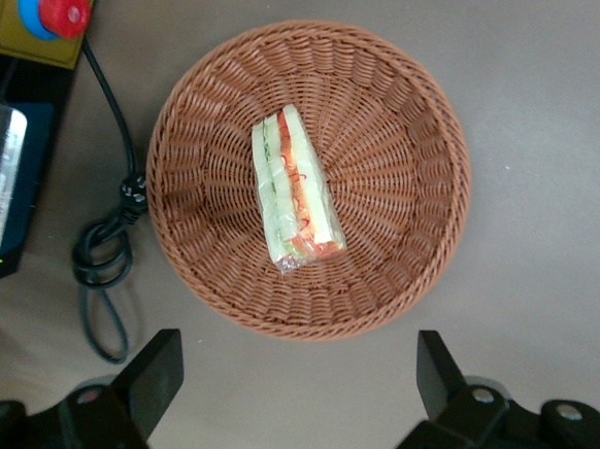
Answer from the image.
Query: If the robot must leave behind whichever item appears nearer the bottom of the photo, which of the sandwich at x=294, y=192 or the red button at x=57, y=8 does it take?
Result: The red button
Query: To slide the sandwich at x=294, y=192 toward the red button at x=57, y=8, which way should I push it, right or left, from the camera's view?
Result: Left
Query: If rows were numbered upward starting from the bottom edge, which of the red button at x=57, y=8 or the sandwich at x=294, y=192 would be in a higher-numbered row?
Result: The red button
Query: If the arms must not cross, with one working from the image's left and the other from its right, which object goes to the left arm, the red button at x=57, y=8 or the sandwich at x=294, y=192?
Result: The red button
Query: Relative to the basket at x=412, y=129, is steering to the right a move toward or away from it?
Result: Toward
